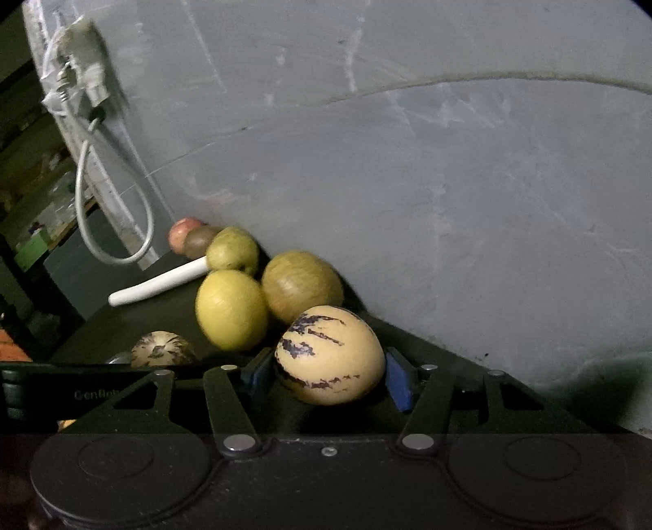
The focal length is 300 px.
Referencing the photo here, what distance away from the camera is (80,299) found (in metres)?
0.87

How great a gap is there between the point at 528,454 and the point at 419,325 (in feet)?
0.50

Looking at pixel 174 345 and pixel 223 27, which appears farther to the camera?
pixel 174 345

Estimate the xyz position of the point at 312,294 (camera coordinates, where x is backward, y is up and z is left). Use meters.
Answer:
(-0.195, -0.008, 0.011)

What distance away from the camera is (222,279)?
20.7 cm

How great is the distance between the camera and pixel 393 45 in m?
0.09

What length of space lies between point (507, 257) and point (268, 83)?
0.15 meters

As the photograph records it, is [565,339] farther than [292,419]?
No

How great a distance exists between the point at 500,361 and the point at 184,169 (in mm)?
409

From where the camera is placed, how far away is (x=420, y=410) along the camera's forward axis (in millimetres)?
71

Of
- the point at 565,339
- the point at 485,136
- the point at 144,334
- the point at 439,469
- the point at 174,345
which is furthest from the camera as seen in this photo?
the point at 144,334

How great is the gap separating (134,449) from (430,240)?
14.2 cm

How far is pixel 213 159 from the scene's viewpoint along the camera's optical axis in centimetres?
26.7

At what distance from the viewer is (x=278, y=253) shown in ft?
0.97

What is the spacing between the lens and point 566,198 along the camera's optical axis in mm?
79

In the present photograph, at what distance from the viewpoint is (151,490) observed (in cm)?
3.6

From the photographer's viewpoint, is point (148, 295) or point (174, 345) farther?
point (148, 295)

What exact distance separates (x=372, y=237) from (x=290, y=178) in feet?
0.23

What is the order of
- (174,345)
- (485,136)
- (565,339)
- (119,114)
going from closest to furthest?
(485,136) → (565,339) → (174,345) → (119,114)

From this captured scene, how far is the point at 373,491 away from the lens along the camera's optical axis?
1.67 inches

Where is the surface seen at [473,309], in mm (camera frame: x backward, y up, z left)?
(-150, -15, -76)

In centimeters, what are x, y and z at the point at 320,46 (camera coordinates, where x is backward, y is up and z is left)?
(-10.7, 10.3, 0.4)

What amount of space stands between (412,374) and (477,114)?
95mm
